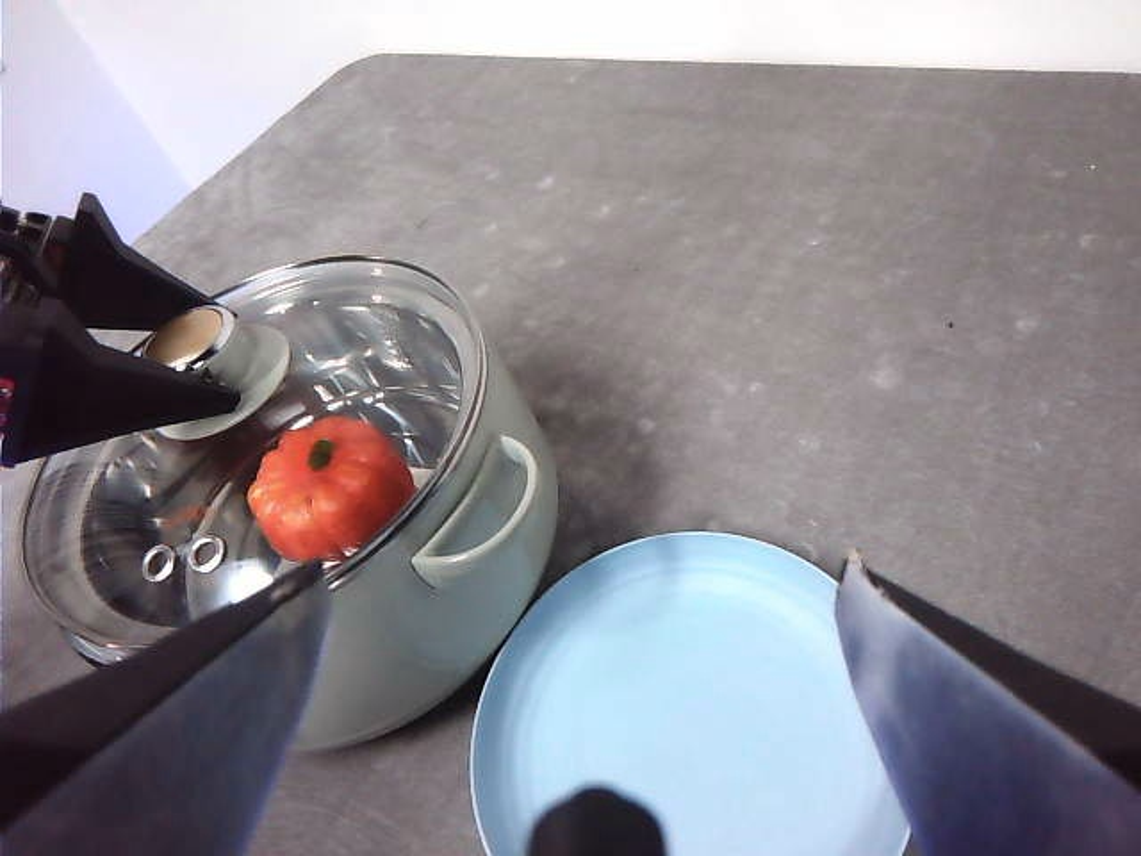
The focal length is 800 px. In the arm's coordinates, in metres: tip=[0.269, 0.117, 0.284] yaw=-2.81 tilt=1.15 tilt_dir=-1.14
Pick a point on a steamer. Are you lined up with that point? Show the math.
Steamer: at (448, 555)
Where the gripper would land if it went straight down: below the image
Gap right in the image ≈ -0.093 m
Gap up in the image ≈ 0.126 m
Image right, in the arm's axes = (cos(yaw), sin(yaw)) = (cos(-2.81), sin(-2.81)) = (-0.946, -0.326)
Image up, in the arm's axes = (-sin(yaw), cos(yaw)) = (0.326, -0.946)
Move = gap right × image right + gap up × image up = -0.093 × (-0.946, -0.326) + 0.126 × (0.326, -0.946) = (0.129, -0.089) m
Target = tip + move = (0.269, 0.117) + (0.129, -0.089) = (0.398, 0.028) m
Distance to move = √(0.129² + (-0.089)²) = 0.157 m
Lined up (within 0.02 m)? 0.157 ≥ 0.02, so no
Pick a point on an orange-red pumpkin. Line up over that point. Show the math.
Orange-red pumpkin: at (325, 491)
Where the gripper would land if it went straight down: below the image
Gap right in the image ≈ -0.166 m
Gap up in the image ≈ 0.180 m
Image right, in the arm's axes = (cos(yaw), sin(yaw)) = (cos(-2.81), sin(-2.81)) = (-0.946, -0.326)
Image up, in the arm's axes = (-sin(yaw), cos(yaw)) = (0.326, -0.946)
Move = gap right × image right + gap up × image up = -0.166 × (-0.946, -0.326) + 0.180 × (0.326, -0.946) = (0.216, -0.116) m
Target = tip + move = (0.269, 0.117) + (0.216, -0.116) = (0.485, 0.001) m
Distance to move = √(0.216² + (-0.116)²) = 0.245 m
Already lined up (within 0.02 m)? 0.245 ≥ 0.02, so no
